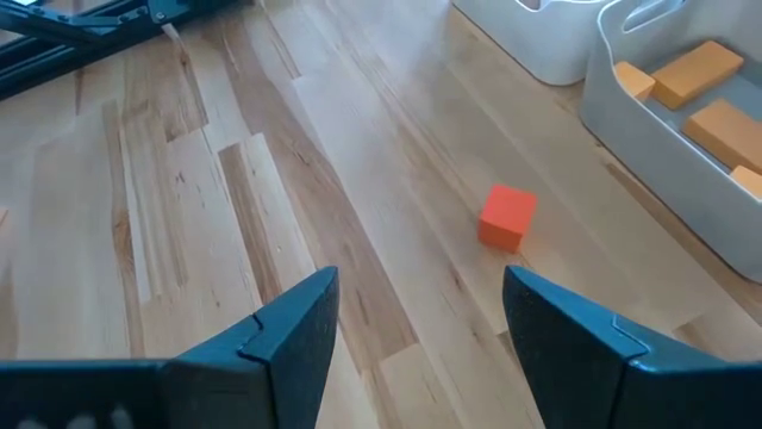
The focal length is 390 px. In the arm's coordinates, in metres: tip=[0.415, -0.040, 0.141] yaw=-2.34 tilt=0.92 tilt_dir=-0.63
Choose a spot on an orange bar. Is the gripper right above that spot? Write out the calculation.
Orange bar: at (720, 129)
Going straight down, the gripper lands at: (449, 370)
Gap right in the picture ≈ 0.199 m
Gap up in the picture ≈ 0.147 m
Picture right, in the arm's axes = (cos(yaw), sin(yaw)) = (cos(-2.34), sin(-2.34)) = (-0.696, -0.718)
Picture up, in the arm's axes = (-sin(yaw), cos(yaw)) = (0.718, -0.696)
Move = gap right × picture right + gap up × picture up = 0.199 × (-0.696, -0.718) + 0.147 × (0.718, -0.696) = (-0.033, -0.245) m
New position = tip + move = (0.415, -0.040) + (-0.033, -0.245) = (0.382, -0.285) m
Distance to move = √((-0.033)² + (-0.245)²) = 0.247 m
Lined up (within 0.02 m)? 0.247 ≥ 0.02, so no
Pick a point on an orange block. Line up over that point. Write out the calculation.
Orange block: at (512, 203)
Going straight down, the gripper lands at: (449, 370)
Gap right in the picture ≈ 0.049 m
Gap up in the picture ≈ 0.095 m
Picture right, in the arm's axes = (cos(yaw), sin(yaw)) = (cos(-2.34), sin(-2.34)) = (-0.696, -0.718)
Picture up, in the arm's axes = (-sin(yaw), cos(yaw)) = (0.718, -0.696)
Move = gap right × picture right + gap up × picture up = 0.049 × (-0.696, -0.718) + 0.095 × (0.718, -0.696) = (0.034, -0.101) m
New position = tip + move = (0.415, -0.040) + (0.034, -0.101) = (0.449, -0.141) m
Distance to move = √(0.034² + (-0.101)²) = 0.107 m
Lined up before moving (within 0.02 m)? 0.107 ≥ 0.02, so no
